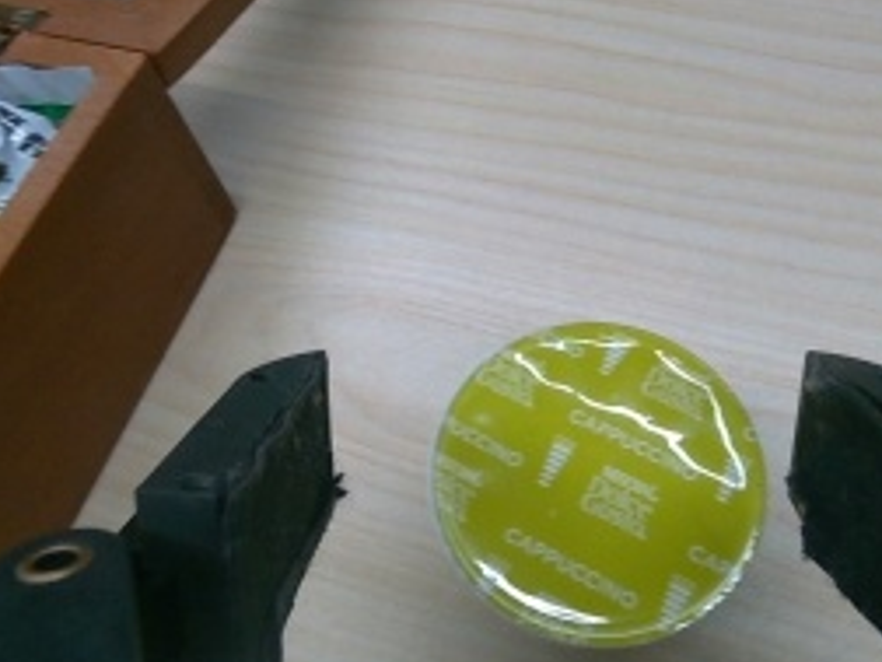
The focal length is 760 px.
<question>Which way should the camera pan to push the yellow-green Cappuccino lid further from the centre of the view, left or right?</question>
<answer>left</answer>
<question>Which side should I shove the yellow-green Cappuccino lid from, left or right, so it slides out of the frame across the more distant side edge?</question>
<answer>right</answer>
